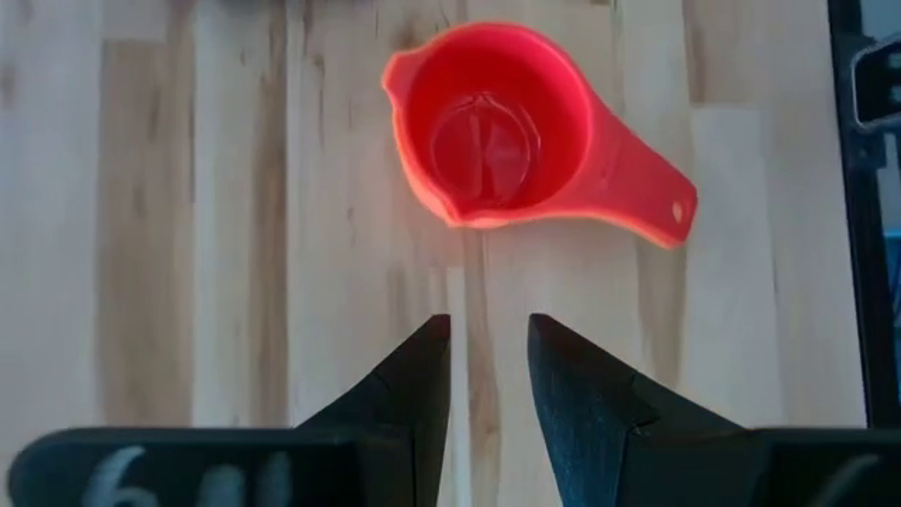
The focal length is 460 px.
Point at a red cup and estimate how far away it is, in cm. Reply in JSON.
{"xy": [517, 148], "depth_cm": 23.5}
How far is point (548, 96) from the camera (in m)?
0.21
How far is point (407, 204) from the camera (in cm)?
23.5
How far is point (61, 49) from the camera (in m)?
0.22
